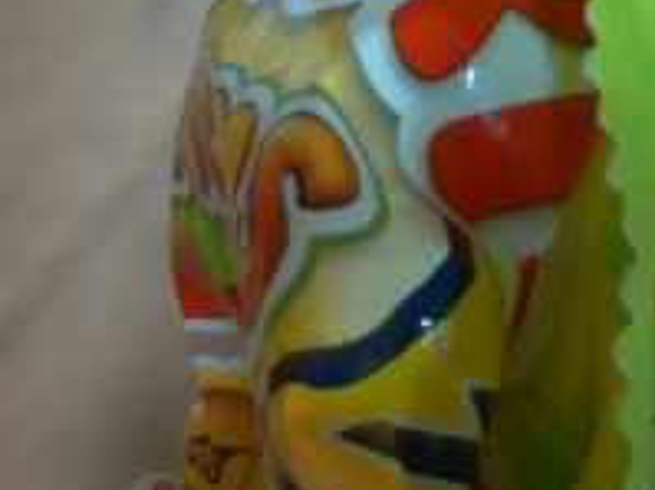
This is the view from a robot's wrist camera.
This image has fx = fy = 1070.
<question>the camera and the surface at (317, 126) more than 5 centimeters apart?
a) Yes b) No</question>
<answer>a) Yes</answer>
